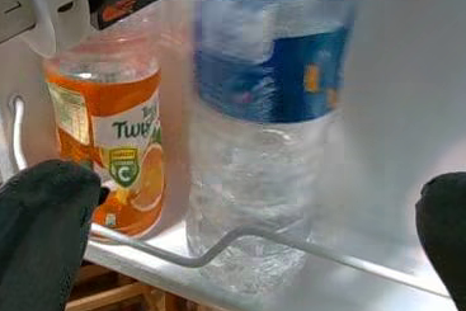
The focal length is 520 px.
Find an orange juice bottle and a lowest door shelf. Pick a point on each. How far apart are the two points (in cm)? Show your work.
Orange juice bottle: pixel (111, 138), depth ≈ 24.1 cm
Lowest door shelf: pixel (351, 304), depth ≈ 23.4 cm
Offset in the image plane ≈ 13.4 cm
Depth offset = 24.1 - 23.4 = 0.7 cm
Straight-line distance = sqrt(offset in the image plane^2 + depth offset^2) = sqrt(13.4^2 + 0.7^2) = 13.4 cm
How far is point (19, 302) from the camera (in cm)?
6.6
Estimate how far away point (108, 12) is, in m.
0.134
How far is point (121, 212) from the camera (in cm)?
26.4
